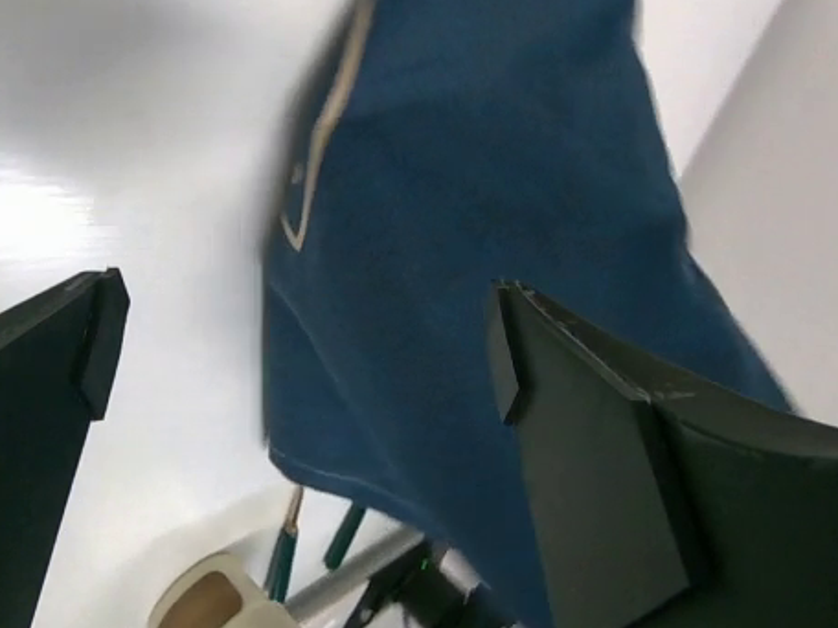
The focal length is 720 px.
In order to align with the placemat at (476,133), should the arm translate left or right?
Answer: right
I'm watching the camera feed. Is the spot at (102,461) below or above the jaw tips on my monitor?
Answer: below
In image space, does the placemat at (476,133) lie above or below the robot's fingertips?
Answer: above
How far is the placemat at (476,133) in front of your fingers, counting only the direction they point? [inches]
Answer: roughly 5.0in
